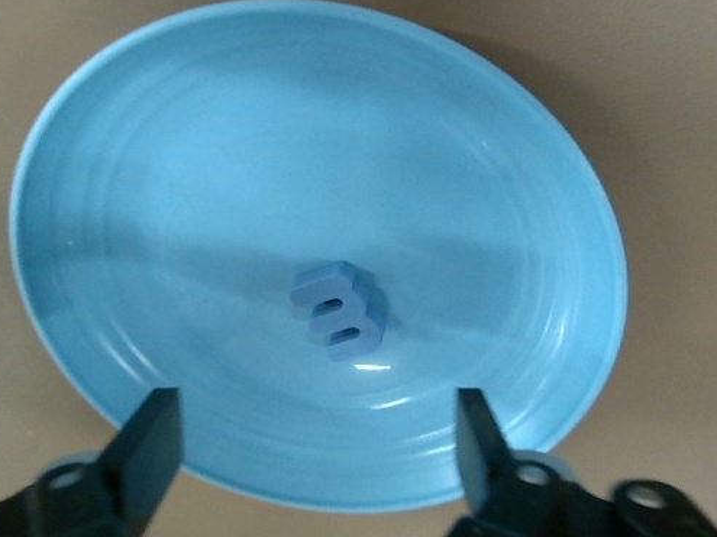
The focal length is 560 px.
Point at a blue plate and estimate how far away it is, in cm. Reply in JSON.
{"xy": [161, 148], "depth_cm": 18.1}
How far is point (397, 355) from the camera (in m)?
0.209
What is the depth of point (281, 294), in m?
0.204
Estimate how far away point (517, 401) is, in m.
0.201
